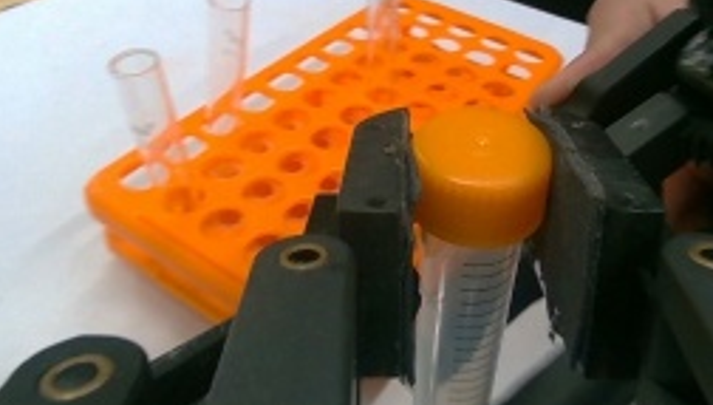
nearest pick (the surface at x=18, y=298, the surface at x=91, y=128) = surface at x=18, y=298
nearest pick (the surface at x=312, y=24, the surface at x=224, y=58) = surface at x=224, y=58
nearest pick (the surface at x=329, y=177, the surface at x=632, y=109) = surface at x=632, y=109
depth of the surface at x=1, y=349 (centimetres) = 25.6
